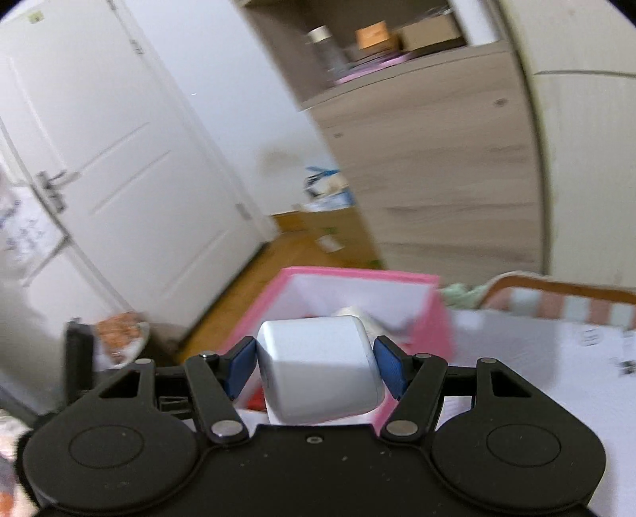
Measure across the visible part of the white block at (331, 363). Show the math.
True span ≈ 5.0 cm
Endpoints: (261, 379), (374, 355)
Span in the image = √((374 - 261)² + (379 - 355)²) = 116 px
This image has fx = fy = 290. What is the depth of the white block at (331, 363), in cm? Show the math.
Depth = focal length × true span / span in the image = 290 × 5.0 / 116 = 12.5 cm
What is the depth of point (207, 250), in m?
1.347
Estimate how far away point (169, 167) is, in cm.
116.5
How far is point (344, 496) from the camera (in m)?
0.040
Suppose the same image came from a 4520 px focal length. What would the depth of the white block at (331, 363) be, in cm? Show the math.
Depth = focal length × true span / span in the image = 4520 × 5.0 / 116 = 194.8 cm
